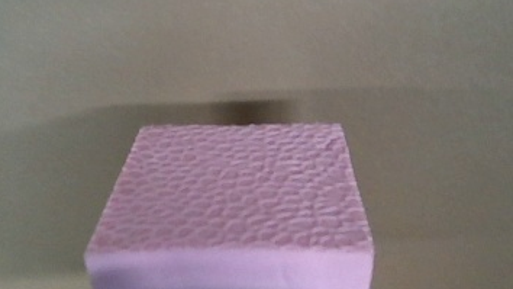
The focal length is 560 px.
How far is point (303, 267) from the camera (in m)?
0.12
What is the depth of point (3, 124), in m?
0.20
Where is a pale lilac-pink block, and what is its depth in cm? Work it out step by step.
Location: (229, 253)
Edges: (92, 281), (368, 281)
Size in the image = 368 − 92 = 276 px
Actual size ≈ 5.9 cm
Depth = focal length × actual size ÷ size in the image = 560 × 5.9 ÷ 276 = 12.0 cm
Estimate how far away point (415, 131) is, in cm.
20.3
